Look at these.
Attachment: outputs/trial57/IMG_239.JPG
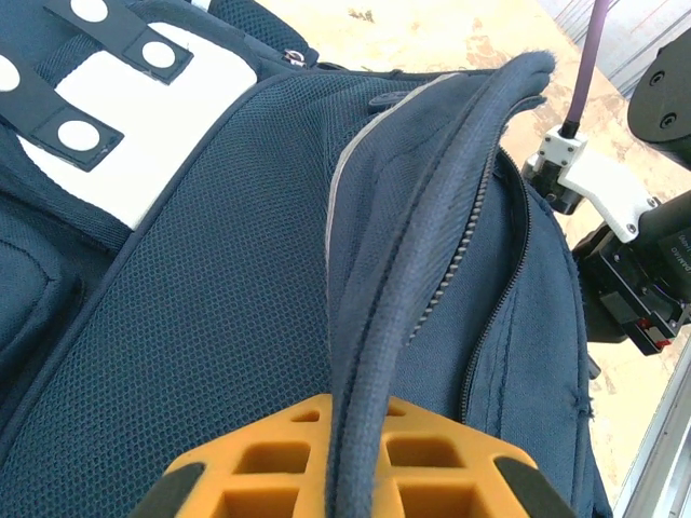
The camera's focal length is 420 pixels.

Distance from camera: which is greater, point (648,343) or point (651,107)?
Point (648,343)
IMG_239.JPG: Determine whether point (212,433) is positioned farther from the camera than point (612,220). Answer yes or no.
No
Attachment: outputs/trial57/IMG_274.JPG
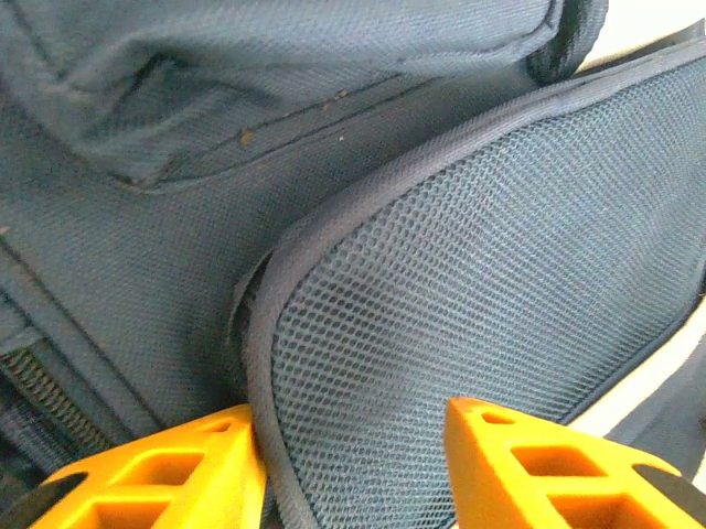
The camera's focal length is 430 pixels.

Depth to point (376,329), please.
About 8.6 centimetres
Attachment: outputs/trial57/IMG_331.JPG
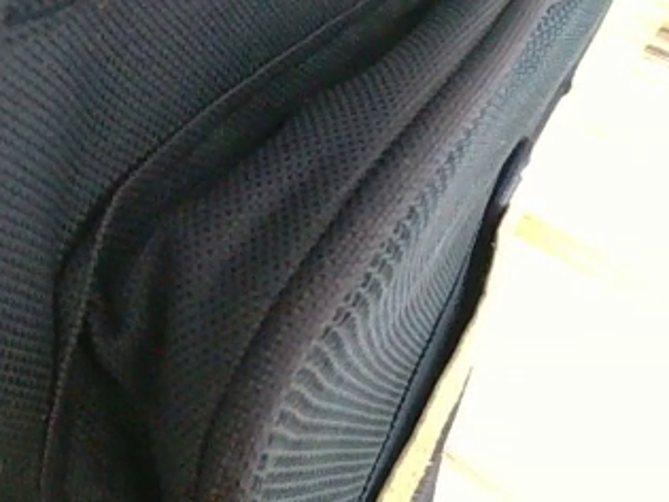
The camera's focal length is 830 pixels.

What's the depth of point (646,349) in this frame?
About 78.3 centimetres
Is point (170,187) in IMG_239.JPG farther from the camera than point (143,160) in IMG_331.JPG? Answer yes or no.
Yes
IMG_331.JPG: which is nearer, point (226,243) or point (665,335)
Point (226,243)
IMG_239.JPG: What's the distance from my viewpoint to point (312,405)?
About 8.3 centimetres
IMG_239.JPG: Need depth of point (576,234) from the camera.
About 39.1 centimetres
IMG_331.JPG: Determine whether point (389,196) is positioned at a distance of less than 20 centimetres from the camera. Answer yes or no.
Yes
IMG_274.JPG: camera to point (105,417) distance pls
About 8.2 centimetres
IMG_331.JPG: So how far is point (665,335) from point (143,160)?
About 76.5 centimetres
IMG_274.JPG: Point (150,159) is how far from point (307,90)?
About 3.3 centimetres
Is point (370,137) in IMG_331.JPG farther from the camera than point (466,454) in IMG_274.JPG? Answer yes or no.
Yes
